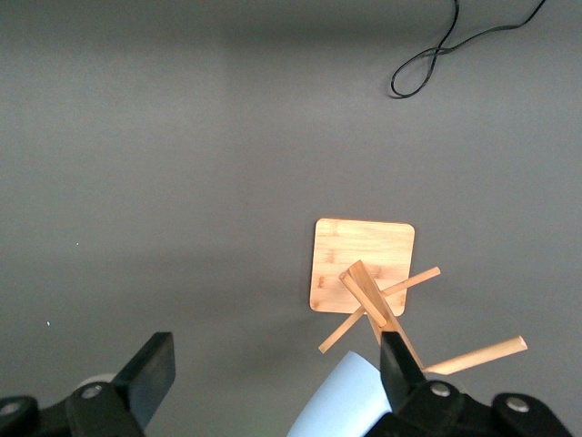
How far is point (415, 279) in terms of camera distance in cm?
50.4

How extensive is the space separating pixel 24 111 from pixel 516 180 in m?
0.789

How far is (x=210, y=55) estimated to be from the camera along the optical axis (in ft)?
1.741

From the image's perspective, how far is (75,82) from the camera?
1.772 ft

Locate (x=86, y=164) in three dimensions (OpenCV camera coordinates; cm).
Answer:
(-33.4, -9.0, 56.4)

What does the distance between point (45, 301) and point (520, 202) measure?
0.822 metres

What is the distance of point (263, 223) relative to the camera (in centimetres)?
57.7

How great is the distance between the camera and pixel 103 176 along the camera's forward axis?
56.7cm

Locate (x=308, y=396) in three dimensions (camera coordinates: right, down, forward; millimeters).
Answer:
(28, 321, 636)

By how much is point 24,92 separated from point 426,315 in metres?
0.747

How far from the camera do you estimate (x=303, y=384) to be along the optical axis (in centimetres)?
63.2

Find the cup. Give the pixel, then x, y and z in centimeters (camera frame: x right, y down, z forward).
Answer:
[341,406], at (4.1, 15.8, 29.6)

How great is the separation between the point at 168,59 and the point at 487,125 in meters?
0.502

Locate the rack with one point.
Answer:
(361, 259)

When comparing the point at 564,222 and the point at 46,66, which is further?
the point at 564,222

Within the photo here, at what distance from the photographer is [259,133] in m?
0.551

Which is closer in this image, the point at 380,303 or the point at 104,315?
the point at 380,303

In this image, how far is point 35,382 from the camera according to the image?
25.15 inches

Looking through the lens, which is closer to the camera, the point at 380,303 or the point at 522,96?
the point at 380,303
